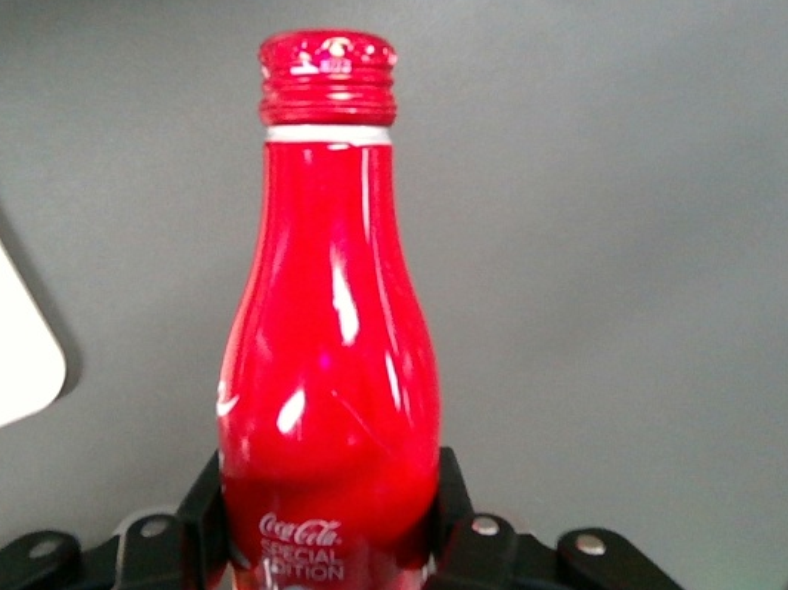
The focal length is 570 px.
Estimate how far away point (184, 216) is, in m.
0.40
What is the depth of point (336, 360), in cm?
11.0
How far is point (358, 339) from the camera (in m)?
0.11
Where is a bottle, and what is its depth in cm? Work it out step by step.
Location: (328, 389)
Edge pixels: (232, 331), (426, 331)
Apparent size = 426 − 232 = 194 px
Real size ≈ 4.1 cm
Depth = focal length × real size ÷ apparent size = 570 × 4.1 ÷ 194 = 12.0 cm
